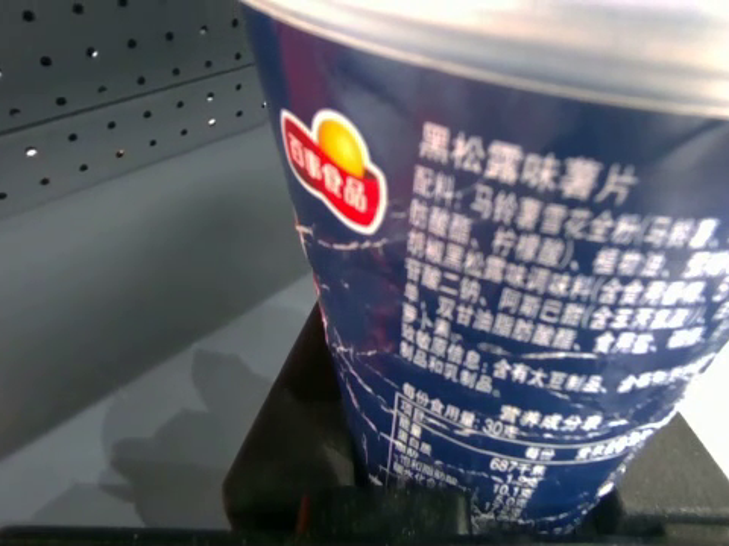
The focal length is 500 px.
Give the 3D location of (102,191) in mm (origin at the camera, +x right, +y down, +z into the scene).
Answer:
(-175, -55, 348)

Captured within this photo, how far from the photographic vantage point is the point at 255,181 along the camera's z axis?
381 millimetres

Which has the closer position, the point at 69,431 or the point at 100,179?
the point at 69,431

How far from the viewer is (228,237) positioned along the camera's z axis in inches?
13.46

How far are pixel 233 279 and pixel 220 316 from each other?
2.8 cm

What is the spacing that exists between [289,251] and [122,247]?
0.337ft

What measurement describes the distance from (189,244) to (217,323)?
67 mm

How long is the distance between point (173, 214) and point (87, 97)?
0.084 meters

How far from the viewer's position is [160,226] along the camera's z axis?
0.340 metres

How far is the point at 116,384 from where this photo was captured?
0.271 m

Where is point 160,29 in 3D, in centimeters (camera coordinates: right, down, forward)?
(-13.1, -15.8, 33.2)

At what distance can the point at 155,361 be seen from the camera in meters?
0.281

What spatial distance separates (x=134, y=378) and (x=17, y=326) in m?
0.071

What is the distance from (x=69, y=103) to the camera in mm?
309

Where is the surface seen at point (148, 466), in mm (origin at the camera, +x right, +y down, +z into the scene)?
(-105, 95, 250)

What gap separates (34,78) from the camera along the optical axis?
0.292 metres

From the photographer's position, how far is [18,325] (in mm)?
284

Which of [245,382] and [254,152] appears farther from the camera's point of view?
[254,152]

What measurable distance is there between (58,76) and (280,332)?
19.5cm

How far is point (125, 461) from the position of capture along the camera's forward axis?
24.9 cm
